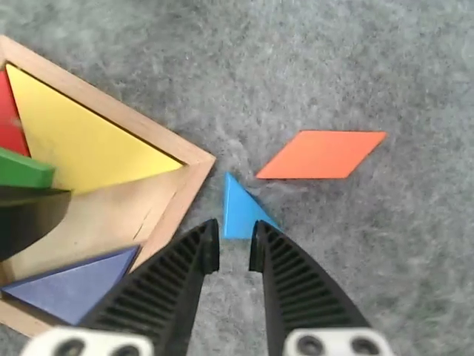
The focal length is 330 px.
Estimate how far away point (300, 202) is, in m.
0.18
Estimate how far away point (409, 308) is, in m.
0.19
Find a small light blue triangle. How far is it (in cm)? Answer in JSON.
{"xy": [242, 211], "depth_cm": 17.3}
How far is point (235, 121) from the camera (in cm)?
18.1
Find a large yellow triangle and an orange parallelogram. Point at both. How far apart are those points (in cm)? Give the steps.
Large yellow triangle: at (92, 155), depth ≈ 16.4 cm
Orange parallelogram: at (316, 155), depth ≈ 17.7 cm
Offset across the image ≈ 11.2 cm
Depth offset = 17.7 - 16.4 = 1.3 cm
Total distance = √(offset across the image² + depth offset²) = √(11.2² + 1.3²) = 11.3 cm
